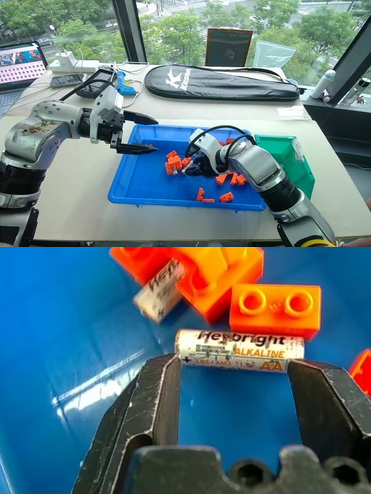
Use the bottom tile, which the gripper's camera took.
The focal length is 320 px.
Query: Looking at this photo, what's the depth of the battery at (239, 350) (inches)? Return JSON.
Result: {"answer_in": 4.6}
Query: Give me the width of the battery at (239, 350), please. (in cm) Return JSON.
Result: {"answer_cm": 1.4}
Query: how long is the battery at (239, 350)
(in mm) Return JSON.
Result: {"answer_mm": 49}
